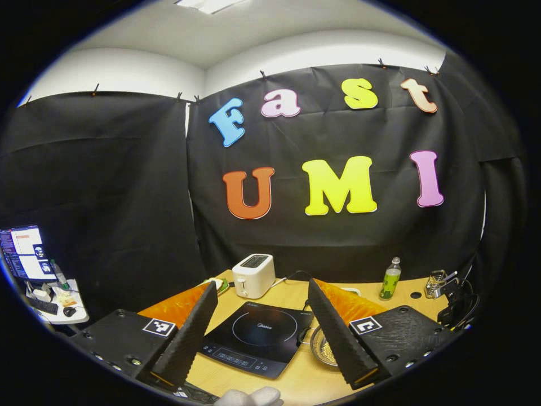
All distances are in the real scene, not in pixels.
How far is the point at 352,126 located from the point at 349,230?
57.3 cm

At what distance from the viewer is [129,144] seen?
784mm

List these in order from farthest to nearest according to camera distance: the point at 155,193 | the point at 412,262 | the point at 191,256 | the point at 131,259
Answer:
the point at 191,256 → the point at 155,193 → the point at 131,259 → the point at 412,262

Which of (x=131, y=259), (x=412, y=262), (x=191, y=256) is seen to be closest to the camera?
(x=412, y=262)

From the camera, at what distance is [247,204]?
96.0 cm

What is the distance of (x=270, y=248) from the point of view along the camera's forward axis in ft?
2.975

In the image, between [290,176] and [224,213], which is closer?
[290,176]

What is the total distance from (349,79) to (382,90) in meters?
0.203

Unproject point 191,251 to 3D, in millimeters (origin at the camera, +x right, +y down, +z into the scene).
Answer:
(-501, 352, 1037)

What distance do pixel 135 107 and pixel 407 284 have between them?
1.842m

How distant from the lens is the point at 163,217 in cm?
92.8

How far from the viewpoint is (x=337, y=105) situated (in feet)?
2.484

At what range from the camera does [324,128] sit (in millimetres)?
802

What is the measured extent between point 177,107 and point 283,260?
4.587 feet

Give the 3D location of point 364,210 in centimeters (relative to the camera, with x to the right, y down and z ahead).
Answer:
(43.2, 3.8, 75.1)

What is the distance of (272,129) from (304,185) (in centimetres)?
38.4

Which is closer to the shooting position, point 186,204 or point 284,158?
point 284,158

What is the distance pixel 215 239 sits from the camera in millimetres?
1038

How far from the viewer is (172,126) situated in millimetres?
1026

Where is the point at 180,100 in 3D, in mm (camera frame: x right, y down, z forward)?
(-697, -914, 1066)

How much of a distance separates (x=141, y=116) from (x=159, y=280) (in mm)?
1187

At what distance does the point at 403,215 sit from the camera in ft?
2.171

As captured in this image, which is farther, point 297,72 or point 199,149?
point 199,149
